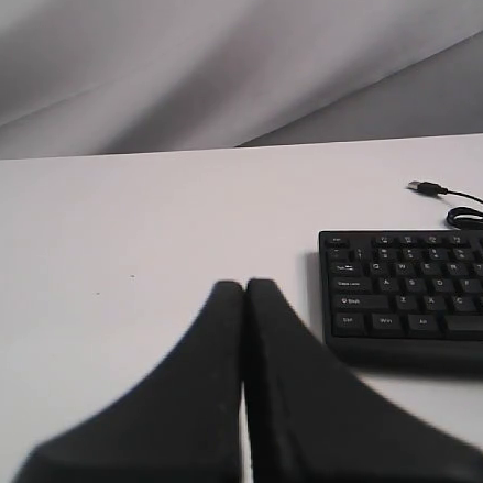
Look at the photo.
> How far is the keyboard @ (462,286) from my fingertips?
The gap between the jaw tips and the keyboard @ (462,286) is about 0.300 m.
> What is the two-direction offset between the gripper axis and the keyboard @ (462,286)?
The sideways and vertical offset from the gripper's axis to the keyboard @ (462,286) is 0.152 m right and 0.119 m down.
